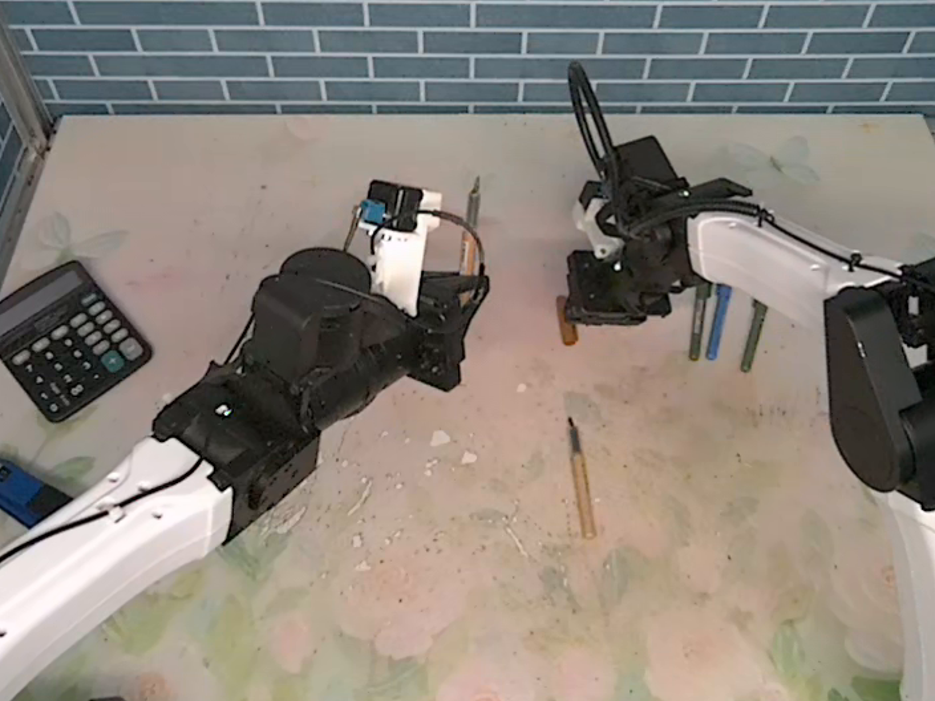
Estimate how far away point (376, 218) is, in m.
0.664
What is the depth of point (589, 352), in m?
1.031
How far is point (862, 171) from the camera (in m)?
1.216
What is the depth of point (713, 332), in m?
1.040
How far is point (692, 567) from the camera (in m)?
0.886
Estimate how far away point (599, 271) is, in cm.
93.6
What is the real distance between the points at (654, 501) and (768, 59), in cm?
56.5
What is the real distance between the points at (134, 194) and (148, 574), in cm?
72.1
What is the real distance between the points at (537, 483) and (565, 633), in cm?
13.8
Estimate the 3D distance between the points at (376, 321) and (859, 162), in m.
0.791
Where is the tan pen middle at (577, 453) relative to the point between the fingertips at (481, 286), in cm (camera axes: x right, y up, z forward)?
9.5, -17.6, 17.2
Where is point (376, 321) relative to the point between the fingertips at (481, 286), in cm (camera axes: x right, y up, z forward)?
-7.4, -1.7, -9.9
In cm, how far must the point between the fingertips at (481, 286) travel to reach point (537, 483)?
26.1
